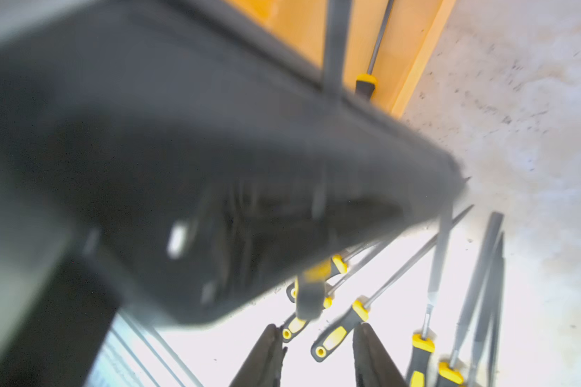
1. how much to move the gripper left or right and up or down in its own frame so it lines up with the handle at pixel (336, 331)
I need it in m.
Shift 0.014 m to the right and 0.111 m down.
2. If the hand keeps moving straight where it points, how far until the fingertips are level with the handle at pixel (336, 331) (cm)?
7.2 cm ahead.
